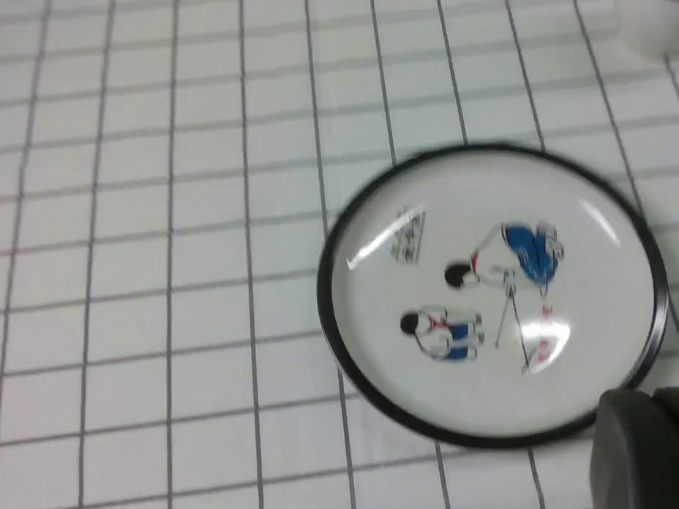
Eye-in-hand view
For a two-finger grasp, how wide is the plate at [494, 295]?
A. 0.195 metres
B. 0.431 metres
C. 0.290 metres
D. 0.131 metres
A. 0.195 metres
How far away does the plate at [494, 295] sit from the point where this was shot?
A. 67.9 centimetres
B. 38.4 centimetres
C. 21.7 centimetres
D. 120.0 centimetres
B. 38.4 centimetres
